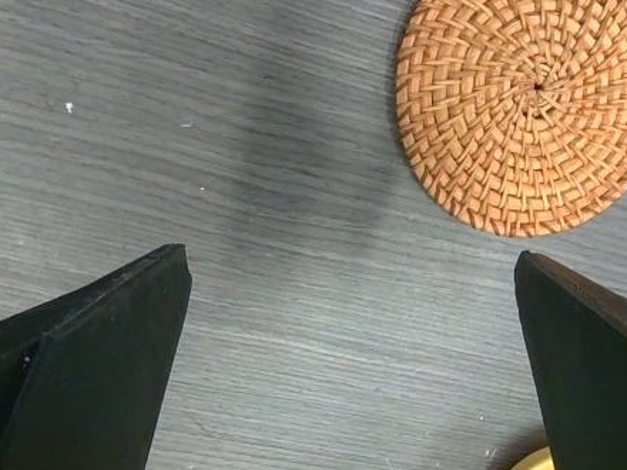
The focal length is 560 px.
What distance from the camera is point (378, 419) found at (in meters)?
0.22

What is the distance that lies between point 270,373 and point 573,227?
12.7 centimetres

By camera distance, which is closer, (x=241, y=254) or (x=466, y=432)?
(x=241, y=254)

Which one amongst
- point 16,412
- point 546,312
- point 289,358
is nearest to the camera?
point 16,412

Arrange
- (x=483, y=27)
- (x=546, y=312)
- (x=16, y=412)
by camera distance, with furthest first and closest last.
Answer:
(x=483, y=27), (x=546, y=312), (x=16, y=412)

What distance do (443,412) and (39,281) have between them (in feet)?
0.52

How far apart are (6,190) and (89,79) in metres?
0.04

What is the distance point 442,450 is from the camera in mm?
230

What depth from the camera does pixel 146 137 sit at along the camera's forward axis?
0.615ft

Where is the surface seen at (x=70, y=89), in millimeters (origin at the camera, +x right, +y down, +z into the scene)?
(-77, -47, 181)

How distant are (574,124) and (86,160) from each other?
0.560 ft

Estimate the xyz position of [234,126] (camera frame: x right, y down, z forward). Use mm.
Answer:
(-26, -37, 189)

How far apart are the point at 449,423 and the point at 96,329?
168 mm

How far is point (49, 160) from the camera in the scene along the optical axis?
187 millimetres

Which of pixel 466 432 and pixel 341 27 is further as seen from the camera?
pixel 466 432

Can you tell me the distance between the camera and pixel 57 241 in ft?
0.64

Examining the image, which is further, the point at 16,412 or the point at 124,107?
the point at 124,107

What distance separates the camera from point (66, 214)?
192 mm

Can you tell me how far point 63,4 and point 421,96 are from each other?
4.64 inches

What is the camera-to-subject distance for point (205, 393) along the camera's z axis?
0.699ft

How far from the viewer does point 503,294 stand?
8.47 inches

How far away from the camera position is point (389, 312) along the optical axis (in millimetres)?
212

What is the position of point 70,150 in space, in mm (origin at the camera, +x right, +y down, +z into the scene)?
(-79, -28, 186)
